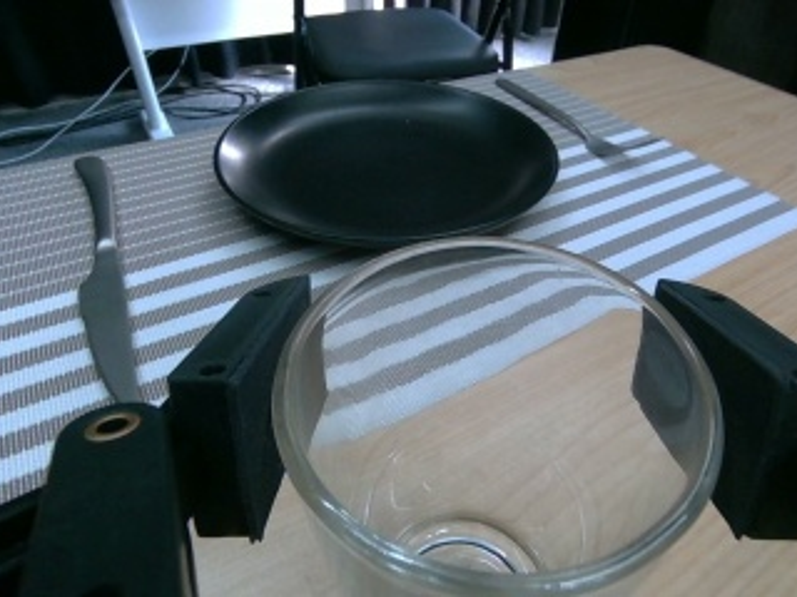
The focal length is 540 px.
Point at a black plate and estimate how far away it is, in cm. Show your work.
Pixel: (369, 162)
Edge pixels: (215, 165), (556, 165)
Apparent span = 556 - 215 = 341 px
Actual span ≈ 20.5 cm
Depth = focal length · actual span / apparent span = 540 · 20.5 / 341 = 32.5 cm
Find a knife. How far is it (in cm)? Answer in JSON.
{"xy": [103, 292], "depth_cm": 26.5}
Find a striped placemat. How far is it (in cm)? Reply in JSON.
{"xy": [653, 212], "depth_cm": 34.6}
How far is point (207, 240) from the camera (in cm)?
30.5
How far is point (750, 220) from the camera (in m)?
0.34
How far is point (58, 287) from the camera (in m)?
0.27
